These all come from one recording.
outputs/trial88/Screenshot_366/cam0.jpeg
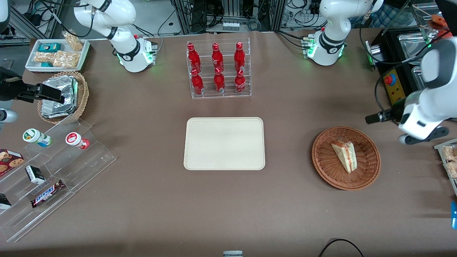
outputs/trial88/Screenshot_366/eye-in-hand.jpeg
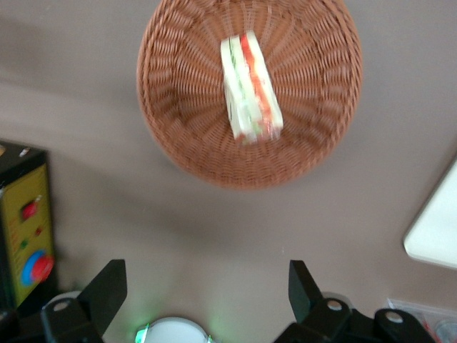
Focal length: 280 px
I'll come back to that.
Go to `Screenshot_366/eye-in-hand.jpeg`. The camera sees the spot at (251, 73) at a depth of 0.338 m.
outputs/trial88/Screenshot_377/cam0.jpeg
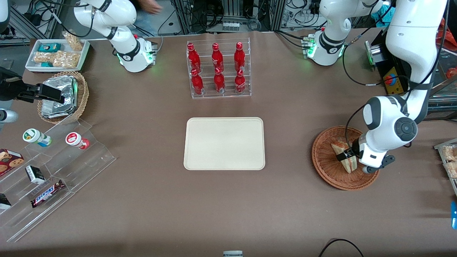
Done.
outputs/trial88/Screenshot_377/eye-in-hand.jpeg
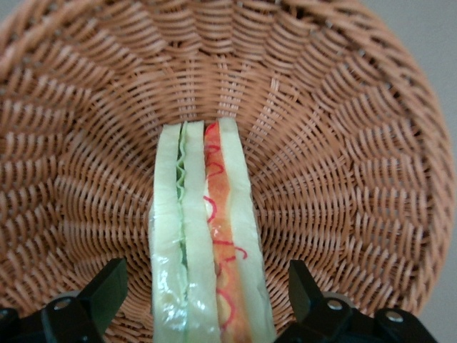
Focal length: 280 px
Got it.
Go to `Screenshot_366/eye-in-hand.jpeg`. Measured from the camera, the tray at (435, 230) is 0.503 m away.
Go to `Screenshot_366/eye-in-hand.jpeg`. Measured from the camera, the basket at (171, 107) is 0.419 m away.
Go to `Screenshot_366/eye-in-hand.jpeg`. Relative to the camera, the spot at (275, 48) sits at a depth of 0.384 m.
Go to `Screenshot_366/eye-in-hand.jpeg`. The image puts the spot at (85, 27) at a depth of 0.395 m.
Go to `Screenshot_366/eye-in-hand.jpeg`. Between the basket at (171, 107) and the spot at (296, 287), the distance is 0.350 m.
